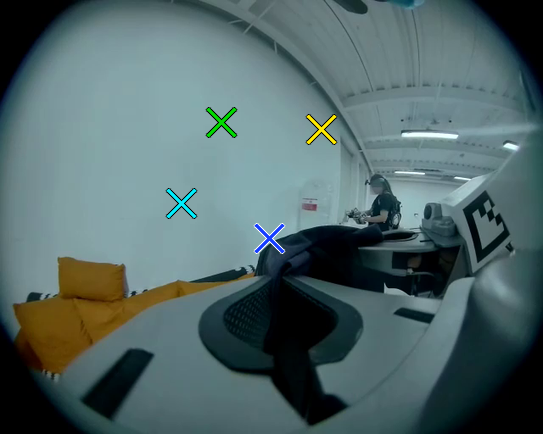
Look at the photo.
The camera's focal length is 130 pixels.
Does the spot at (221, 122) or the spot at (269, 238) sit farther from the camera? The spot at (269, 238) is the more distant one.
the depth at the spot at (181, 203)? 57.5 cm, roughly.
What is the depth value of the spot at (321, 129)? 152.9 cm or so.
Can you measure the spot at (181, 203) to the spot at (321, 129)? Around 186.1 cm.
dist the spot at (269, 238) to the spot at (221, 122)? About 89.4 cm.
